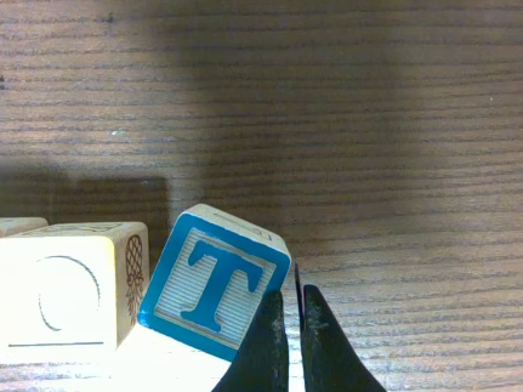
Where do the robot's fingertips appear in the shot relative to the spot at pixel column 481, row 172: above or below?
below
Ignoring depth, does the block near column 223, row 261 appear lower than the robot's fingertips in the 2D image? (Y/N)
N
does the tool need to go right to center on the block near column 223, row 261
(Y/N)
N
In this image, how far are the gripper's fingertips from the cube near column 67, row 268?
5.3 cm
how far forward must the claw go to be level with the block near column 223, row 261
0.7 cm
